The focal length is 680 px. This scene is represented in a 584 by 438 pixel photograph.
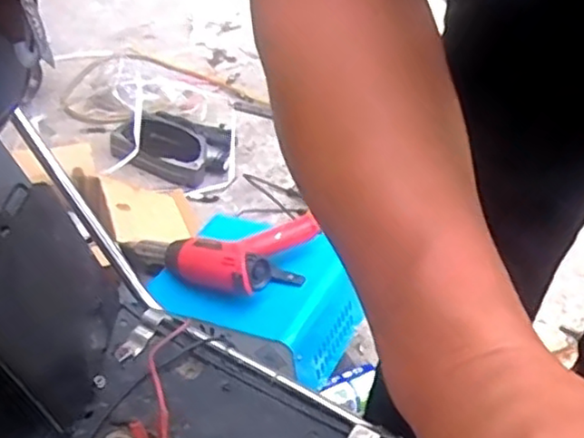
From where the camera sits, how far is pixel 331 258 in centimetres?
97.2

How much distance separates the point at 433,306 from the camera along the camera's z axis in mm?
231

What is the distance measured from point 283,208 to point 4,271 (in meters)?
0.824

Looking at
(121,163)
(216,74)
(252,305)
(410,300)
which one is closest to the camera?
(410,300)

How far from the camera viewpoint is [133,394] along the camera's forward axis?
70.3 cm

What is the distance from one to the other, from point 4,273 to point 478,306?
1.612ft

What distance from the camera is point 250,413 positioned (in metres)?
0.681

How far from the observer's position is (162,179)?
140.7 centimetres

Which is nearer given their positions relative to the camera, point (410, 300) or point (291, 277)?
point (410, 300)

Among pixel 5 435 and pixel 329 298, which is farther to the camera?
pixel 329 298

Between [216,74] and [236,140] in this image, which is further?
[216,74]

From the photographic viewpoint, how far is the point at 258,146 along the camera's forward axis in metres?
1.531

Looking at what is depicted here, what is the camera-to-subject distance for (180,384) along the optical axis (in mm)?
713

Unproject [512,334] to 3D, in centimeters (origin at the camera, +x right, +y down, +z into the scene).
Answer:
(7.1, 3.7, 21.9)

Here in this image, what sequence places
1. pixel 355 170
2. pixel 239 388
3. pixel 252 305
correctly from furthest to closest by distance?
1. pixel 252 305
2. pixel 239 388
3. pixel 355 170

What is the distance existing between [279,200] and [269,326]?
1.784 ft

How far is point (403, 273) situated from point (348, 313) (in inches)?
31.02

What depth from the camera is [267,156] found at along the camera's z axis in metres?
1.502

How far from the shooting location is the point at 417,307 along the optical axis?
0.766ft

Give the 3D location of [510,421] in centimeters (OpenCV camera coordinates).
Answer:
(6.2, 5.7, 19.4)

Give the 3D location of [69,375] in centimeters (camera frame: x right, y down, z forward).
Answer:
(-22.7, 16.0, 68.5)

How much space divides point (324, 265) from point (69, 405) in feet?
1.345

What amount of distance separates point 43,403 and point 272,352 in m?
0.335
